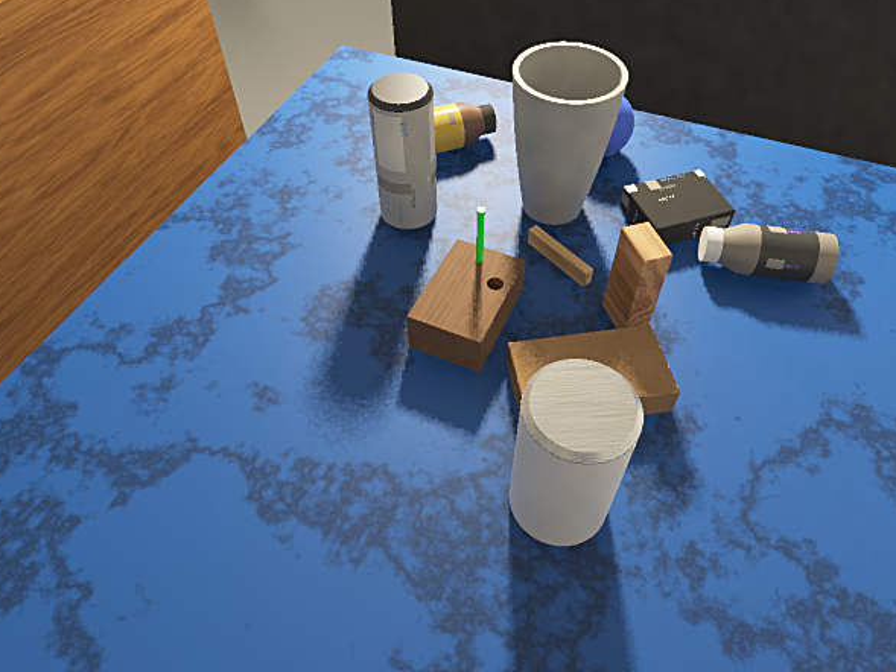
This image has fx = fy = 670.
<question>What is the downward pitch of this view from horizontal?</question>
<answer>52°</answer>
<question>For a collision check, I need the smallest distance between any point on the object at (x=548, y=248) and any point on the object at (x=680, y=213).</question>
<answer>7 cm</answer>
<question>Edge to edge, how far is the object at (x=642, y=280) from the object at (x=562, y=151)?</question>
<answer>9 cm</answer>
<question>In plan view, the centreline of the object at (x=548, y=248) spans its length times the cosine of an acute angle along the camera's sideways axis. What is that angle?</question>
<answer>52°</answer>
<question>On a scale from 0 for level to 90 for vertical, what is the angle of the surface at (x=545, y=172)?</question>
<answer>82°</answer>
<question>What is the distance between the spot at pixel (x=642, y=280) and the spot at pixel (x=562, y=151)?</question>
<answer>13 cm</answer>
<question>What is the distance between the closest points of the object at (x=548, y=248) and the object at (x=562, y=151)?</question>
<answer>2 cm</answer>
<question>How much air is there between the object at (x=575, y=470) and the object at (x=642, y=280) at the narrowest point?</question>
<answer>12 cm</answer>
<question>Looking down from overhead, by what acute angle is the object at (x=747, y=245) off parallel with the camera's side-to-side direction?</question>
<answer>11°</answer>
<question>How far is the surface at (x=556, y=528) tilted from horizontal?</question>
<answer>90°</answer>
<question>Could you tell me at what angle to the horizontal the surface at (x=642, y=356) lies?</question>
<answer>0°</answer>
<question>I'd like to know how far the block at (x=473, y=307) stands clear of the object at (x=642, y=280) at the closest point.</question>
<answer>7 cm</answer>
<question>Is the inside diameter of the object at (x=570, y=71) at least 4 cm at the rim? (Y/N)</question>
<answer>Y</answer>
